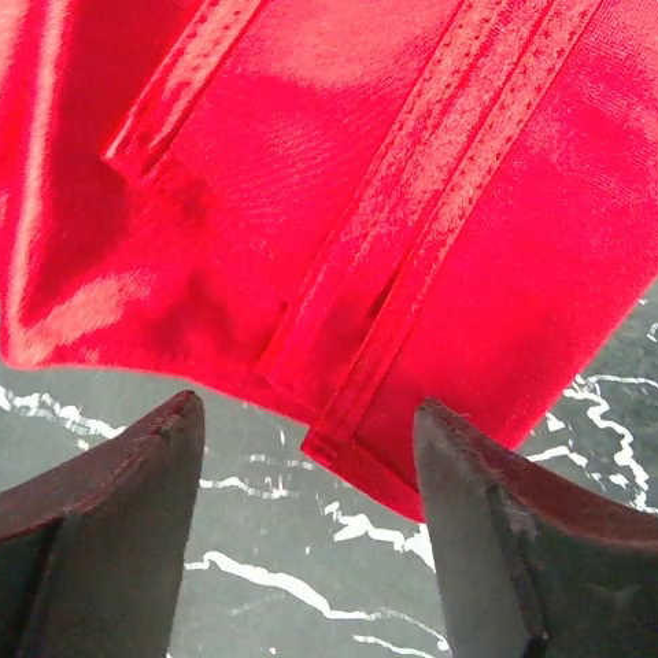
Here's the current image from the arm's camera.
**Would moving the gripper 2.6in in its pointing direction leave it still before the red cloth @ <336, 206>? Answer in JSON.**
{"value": false}

